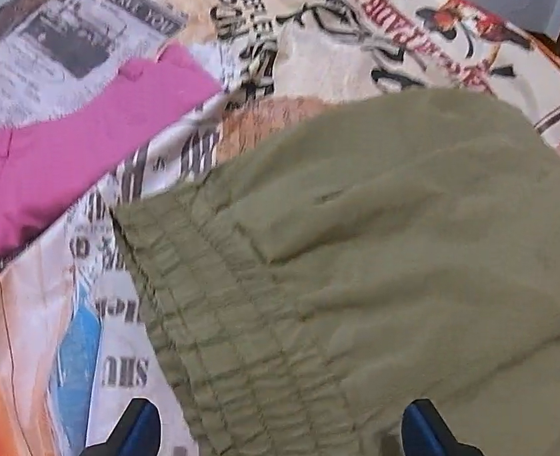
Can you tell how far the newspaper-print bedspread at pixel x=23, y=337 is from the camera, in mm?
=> 212
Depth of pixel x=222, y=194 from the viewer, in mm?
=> 225
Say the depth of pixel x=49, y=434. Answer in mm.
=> 178
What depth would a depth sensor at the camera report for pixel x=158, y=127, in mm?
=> 285
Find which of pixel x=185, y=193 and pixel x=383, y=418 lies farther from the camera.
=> pixel x=185, y=193
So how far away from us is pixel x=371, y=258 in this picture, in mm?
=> 181
